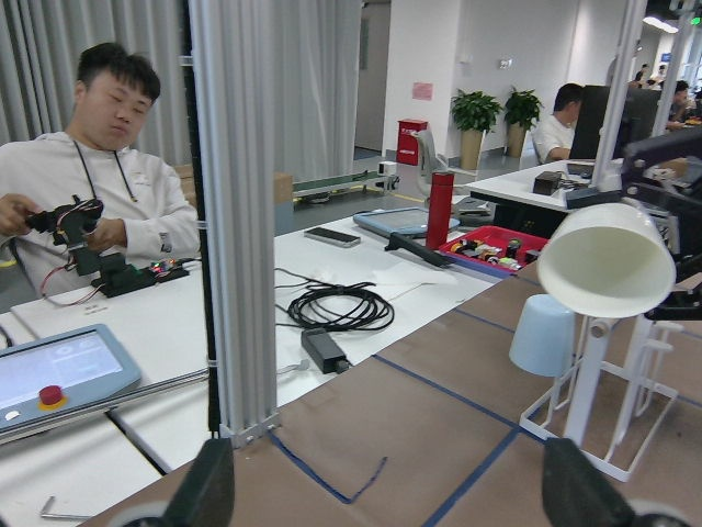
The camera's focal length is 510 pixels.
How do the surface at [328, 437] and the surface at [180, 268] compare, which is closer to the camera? I'd say the surface at [328, 437].
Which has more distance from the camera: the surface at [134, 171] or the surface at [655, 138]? The surface at [134, 171] is further.
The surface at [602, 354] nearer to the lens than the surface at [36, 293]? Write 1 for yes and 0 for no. 1
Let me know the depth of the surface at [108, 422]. 0.719 meters from the camera.
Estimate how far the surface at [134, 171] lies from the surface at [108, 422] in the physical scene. They're about 0.942 meters apart.
